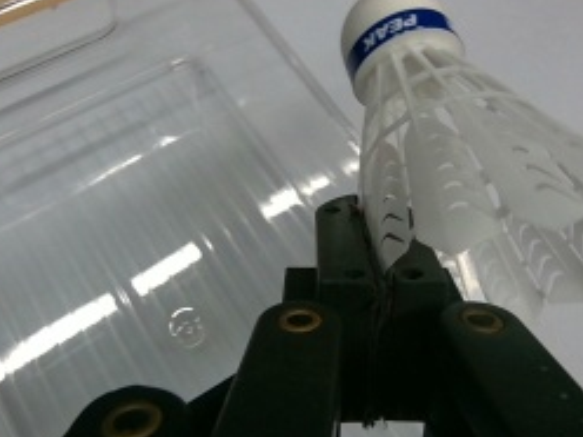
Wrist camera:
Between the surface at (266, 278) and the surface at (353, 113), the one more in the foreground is the surface at (266, 278).
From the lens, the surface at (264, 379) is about 6.2 centimetres away.
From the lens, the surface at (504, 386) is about 6.0 centimetres away.
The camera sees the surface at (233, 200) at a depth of 24.0 centimetres.
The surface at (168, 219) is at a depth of 23.4 centimetres.
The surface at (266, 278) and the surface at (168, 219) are 5.2 centimetres apart.
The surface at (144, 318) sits 21.7 centimetres from the camera.
